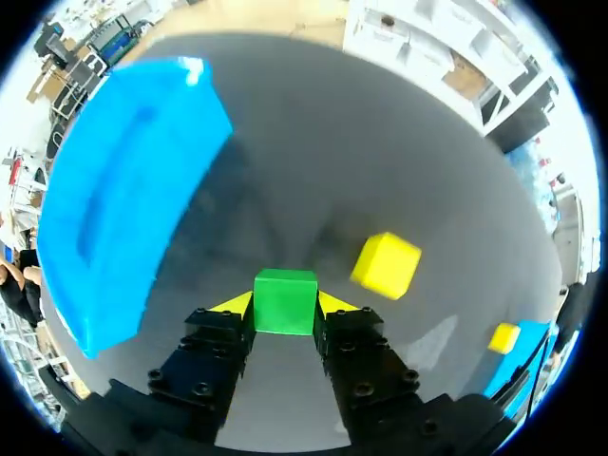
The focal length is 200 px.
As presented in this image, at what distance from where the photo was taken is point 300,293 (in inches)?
3.71

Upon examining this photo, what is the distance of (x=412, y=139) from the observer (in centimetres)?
14.4

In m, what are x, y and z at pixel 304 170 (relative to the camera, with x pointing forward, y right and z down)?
(0.144, 0.009, -0.038)

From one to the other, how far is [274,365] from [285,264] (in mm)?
82

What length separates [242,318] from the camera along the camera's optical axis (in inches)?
3.04

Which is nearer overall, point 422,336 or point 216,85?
point 422,336

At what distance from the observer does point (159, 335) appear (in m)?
0.13

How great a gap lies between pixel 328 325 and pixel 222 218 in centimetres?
10.6

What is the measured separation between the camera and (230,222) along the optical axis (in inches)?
5.59

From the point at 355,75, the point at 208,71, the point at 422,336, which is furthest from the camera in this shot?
the point at 355,75

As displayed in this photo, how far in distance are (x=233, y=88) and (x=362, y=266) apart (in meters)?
0.19

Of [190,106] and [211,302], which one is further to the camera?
[211,302]

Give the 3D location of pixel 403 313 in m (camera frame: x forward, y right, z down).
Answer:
(0.126, 0.086, 0.070)

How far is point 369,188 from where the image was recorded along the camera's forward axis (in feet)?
0.46

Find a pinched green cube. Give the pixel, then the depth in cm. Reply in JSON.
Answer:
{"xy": [286, 301], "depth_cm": 9.3}

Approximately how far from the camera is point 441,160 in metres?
0.14

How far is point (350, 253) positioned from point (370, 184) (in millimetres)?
53

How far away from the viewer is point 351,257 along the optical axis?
13.4 cm
